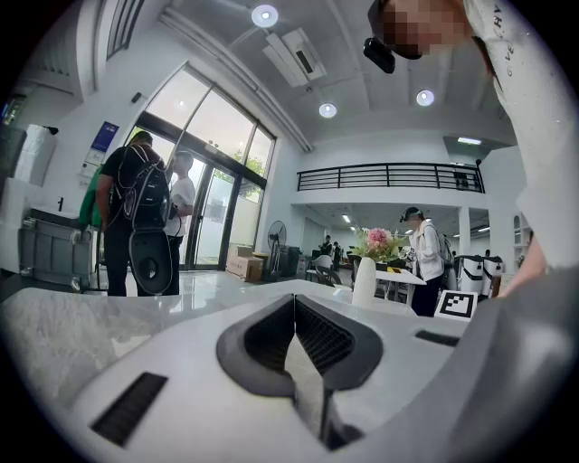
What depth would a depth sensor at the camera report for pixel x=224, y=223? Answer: It's roughly 2.98 metres from the lens.
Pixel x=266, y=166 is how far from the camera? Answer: The camera is 4.01 metres from pixel x=266, y=166.
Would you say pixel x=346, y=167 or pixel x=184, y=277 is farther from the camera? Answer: Pixel x=346, y=167 sits farther back.
